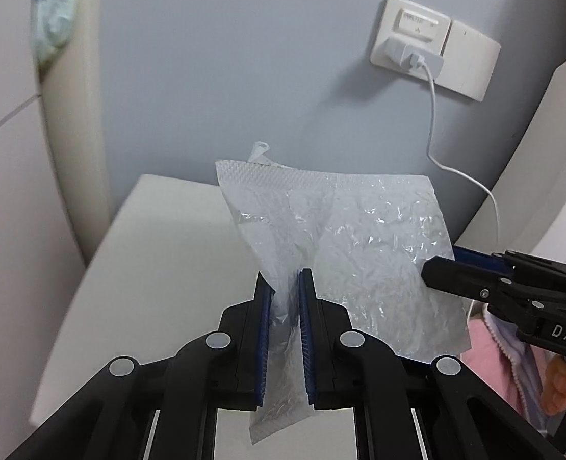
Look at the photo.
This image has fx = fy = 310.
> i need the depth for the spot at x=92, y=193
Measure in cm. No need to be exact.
39 cm.
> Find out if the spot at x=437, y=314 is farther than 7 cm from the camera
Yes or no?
Yes.
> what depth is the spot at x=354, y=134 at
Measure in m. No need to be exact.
0.38 m.
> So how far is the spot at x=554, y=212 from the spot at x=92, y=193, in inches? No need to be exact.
24 in.
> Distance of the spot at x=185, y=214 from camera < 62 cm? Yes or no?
Yes.
